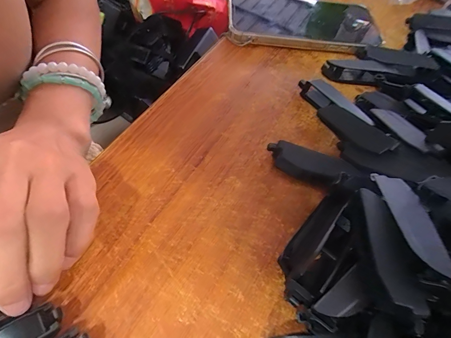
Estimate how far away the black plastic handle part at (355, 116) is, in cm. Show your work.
Edges: (299, 81), (384, 152)
True span ≈ 9.3 cm
Span in pixels = √((384 − 299)² + (152 − 81)²) = 111 px
Focal length ≈ 290 px
Distance = focal length × true span / span in pixels = 290 × 9.3 / 111 = 24.3 cm
